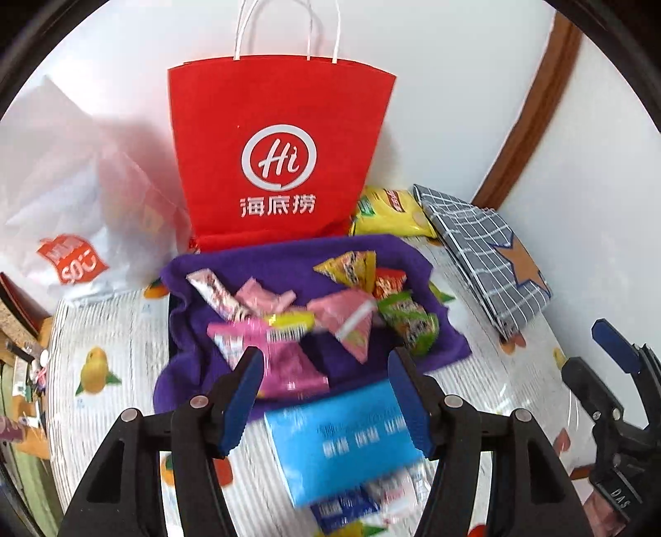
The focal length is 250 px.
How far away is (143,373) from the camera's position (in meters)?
0.23

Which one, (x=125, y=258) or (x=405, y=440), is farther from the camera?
(x=125, y=258)

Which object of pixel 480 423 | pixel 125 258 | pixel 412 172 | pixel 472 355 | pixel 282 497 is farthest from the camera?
pixel 412 172

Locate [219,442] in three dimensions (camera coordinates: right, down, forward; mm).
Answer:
(-32, 46, 60)

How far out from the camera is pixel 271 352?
212 millimetres

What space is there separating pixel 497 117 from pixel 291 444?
2.227 feet

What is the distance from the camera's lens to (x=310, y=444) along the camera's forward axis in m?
0.18

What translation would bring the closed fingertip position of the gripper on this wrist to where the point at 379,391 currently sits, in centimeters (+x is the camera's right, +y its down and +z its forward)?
(4.9, 6.0, 8.2)

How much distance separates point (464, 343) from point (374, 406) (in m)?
0.19

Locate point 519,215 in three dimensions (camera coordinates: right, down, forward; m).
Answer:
(0.501, -0.186, 0.498)

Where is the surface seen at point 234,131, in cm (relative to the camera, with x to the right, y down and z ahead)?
(-9.0, -15.5, 20.7)

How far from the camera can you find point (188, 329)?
0.26 meters

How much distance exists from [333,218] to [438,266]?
206mm

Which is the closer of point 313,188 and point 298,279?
point 313,188

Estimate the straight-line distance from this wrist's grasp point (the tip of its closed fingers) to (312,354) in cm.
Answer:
15.8

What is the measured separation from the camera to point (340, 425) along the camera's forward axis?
18.9 centimetres

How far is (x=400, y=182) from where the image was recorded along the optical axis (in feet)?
1.56

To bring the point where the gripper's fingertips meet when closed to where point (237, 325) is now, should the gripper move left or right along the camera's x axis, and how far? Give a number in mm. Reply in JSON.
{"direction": "left", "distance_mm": 82}

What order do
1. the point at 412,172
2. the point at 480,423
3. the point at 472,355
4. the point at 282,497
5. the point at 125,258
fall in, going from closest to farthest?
the point at 480,423
the point at 282,497
the point at 125,258
the point at 472,355
the point at 412,172

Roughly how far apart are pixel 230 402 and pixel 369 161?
11.56 inches

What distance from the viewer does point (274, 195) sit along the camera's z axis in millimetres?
288

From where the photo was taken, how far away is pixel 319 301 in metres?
0.27

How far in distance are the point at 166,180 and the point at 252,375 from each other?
13.78 inches

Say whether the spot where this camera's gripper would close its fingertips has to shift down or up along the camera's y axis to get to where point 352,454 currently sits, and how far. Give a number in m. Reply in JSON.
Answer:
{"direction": "down", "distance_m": 0.102}

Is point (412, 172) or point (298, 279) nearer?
point (298, 279)

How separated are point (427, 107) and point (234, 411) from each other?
494 mm

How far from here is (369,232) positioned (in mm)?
399
